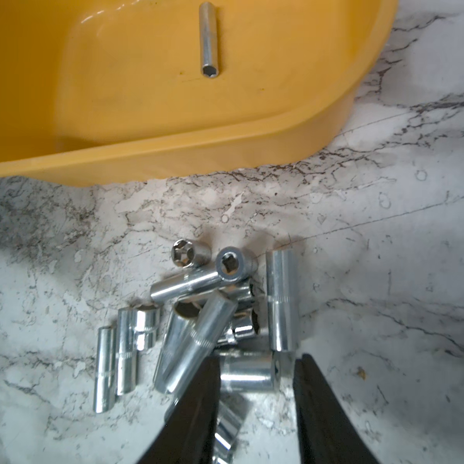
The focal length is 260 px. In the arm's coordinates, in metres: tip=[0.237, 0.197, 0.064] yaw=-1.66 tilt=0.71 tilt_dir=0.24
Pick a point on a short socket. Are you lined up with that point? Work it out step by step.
Short socket: at (247, 376)
Where the gripper would land if lowered straight down: (281, 347)
Error right in the picture ~ -0.017 m
Error up in the picture ~ -0.014 m
Picture right, in the arm's axes = (cos(yaw), sin(yaw)) = (cos(-1.66), sin(-1.66)) = (-0.089, -0.996)
Picture up, in the arm's axes = (-sin(yaw), cos(yaw)) = (0.996, -0.089)
Move = error right * picture right + error up * picture up = -0.017 * (-0.089, -0.996) + (-0.014) * (0.996, -0.089) = (-0.012, 0.018) m
New position = tip + move = (0.237, 0.197) + (-0.012, 0.018) = (0.225, 0.215) m
Distance to move = sqrt((-0.012)**2 + 0.018**2) = 0.022 m
Lined up (within 0.02 m)? 0.022 >= 0.02, so no
